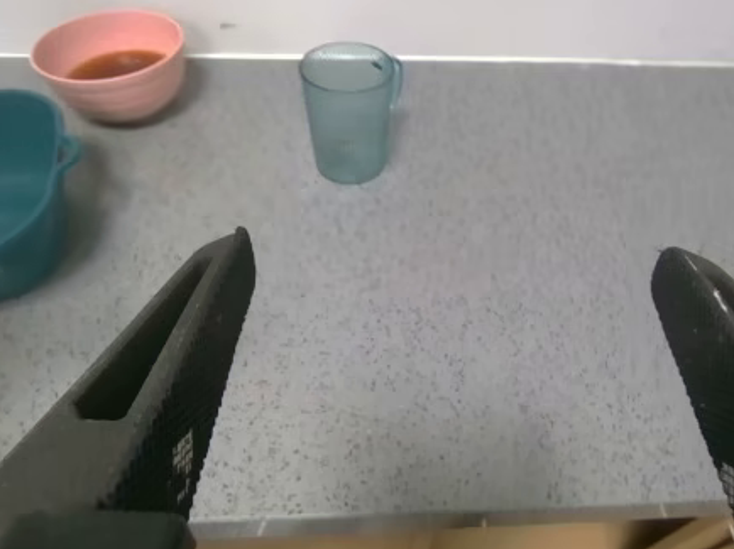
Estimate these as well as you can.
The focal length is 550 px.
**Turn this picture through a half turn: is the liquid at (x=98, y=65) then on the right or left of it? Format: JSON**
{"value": "right"}

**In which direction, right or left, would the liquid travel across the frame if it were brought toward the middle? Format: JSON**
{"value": "right"}

